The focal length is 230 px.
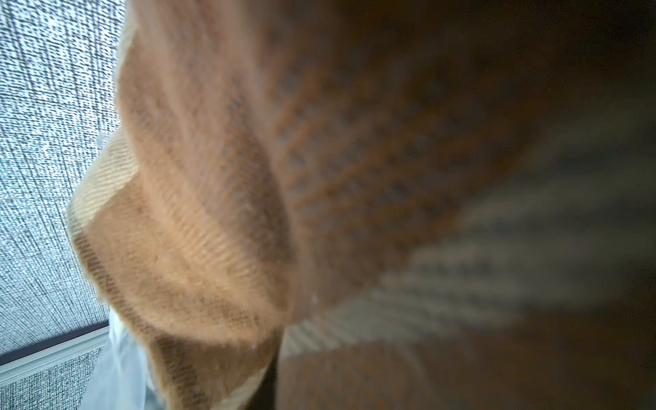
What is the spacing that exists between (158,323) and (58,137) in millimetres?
287

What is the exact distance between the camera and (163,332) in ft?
0.321

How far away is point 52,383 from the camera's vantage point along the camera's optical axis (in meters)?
0.613

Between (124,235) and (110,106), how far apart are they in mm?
226

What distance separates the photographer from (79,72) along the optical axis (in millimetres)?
214

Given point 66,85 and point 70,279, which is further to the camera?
point 70,279

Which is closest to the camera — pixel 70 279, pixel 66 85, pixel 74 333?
pixel 66 85

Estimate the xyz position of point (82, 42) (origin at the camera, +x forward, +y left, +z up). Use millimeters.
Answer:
(200, 210, 130)

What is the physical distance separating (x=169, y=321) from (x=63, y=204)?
1.199 ft

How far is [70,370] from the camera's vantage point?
0.639 m

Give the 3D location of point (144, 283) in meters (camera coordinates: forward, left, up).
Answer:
(0.101, 0.079, -0.033)

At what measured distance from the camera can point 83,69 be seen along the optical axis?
8.44 inches

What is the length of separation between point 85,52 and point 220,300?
263 millimetres

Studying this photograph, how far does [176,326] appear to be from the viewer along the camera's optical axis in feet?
0.314

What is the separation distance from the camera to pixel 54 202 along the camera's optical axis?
0.304m

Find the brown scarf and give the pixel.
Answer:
(198, 220)

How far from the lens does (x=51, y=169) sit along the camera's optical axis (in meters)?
0.270
